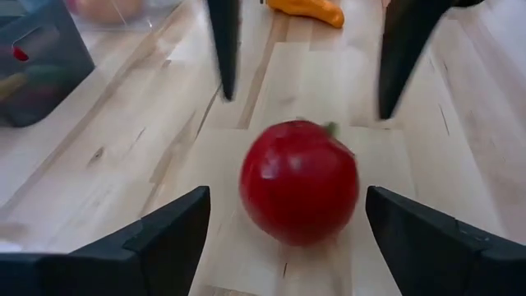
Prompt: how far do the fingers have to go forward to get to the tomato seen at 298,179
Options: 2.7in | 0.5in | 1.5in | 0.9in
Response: 0.5in

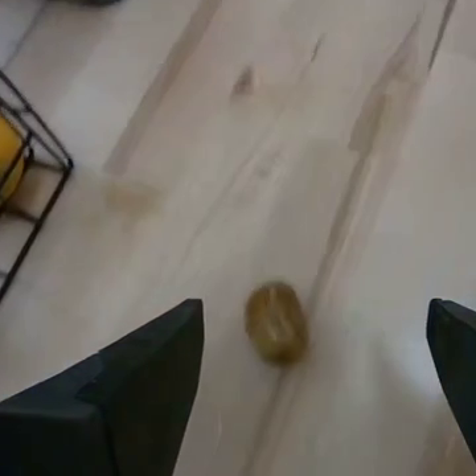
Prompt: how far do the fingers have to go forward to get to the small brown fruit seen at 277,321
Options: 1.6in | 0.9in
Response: 1.6in

